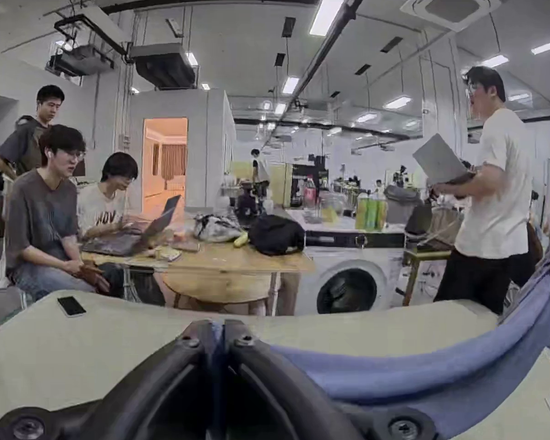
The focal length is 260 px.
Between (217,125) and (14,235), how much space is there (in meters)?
5.508

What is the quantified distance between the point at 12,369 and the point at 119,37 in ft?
15.556

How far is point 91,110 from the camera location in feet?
14.574

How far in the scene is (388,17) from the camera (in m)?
4.880

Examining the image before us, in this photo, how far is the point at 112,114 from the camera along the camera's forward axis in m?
4.643

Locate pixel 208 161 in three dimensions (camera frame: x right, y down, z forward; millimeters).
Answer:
(-1522, -1378, 5822)

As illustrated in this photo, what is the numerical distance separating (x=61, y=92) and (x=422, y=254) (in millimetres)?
2420

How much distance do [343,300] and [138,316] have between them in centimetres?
104.0

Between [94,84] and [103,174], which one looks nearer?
[103,174]

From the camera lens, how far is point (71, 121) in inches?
158.15

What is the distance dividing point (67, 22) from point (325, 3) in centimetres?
399.5

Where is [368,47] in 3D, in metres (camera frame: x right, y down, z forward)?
(3.126, -5.021, 6.575)

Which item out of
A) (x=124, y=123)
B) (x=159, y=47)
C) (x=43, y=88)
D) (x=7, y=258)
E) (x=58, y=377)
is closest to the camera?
(x=58, y=377)

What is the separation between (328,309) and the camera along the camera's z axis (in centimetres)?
136.6

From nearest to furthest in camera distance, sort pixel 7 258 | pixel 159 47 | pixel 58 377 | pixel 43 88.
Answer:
pixel 58 377 < pixel 7 258 < pixel 43 88 < pixel 159 47

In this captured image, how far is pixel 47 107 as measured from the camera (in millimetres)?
1097

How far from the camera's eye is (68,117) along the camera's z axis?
3.922m

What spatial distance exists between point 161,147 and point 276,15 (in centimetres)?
446.4

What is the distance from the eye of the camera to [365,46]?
6.472 meters

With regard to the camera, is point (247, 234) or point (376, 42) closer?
point (247, 234)

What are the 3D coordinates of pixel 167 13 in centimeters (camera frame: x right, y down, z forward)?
(-227.6, -501.8, 461.0)

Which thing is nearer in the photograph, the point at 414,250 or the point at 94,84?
the point at 414,250

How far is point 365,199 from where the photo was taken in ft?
4.198
